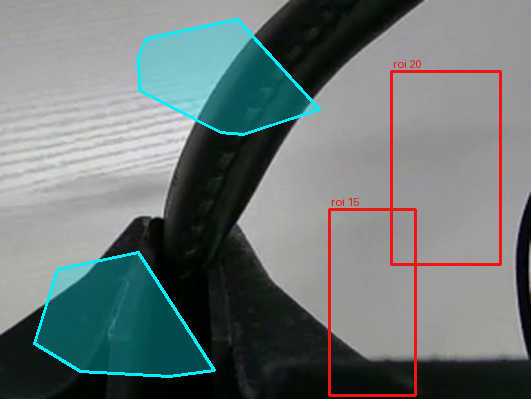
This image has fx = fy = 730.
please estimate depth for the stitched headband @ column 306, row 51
0.119 m.
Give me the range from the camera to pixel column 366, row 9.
0.120 m.
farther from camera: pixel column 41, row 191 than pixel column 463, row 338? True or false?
False.
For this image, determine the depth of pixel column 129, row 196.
0.400 m.
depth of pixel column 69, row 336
0.085 m.
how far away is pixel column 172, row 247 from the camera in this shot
0.118 m.
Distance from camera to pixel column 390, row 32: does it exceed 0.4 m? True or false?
True.
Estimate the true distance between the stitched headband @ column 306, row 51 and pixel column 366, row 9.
0.012 m.
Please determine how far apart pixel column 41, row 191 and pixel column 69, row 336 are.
0.309 m.
